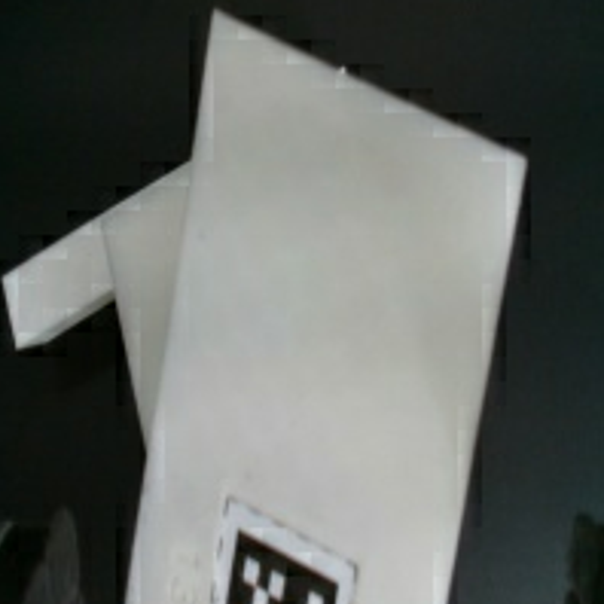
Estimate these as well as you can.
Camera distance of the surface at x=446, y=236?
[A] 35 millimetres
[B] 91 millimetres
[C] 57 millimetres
B
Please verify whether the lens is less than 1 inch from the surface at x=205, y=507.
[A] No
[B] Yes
A
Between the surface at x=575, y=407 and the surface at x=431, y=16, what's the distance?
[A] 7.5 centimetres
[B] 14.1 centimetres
B
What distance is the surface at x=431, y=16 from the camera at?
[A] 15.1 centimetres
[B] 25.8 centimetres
B
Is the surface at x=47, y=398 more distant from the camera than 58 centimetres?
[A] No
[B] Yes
A
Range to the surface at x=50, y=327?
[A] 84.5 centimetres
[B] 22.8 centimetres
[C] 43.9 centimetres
B
